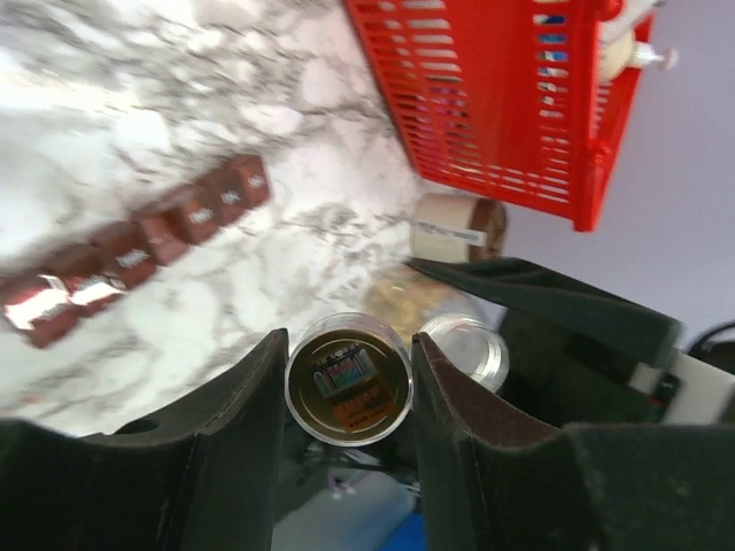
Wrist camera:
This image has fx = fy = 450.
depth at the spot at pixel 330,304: 52.7 cm
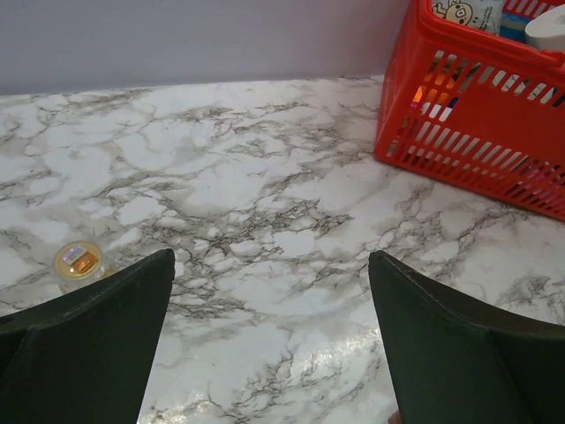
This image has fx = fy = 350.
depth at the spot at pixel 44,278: 37.5 cm
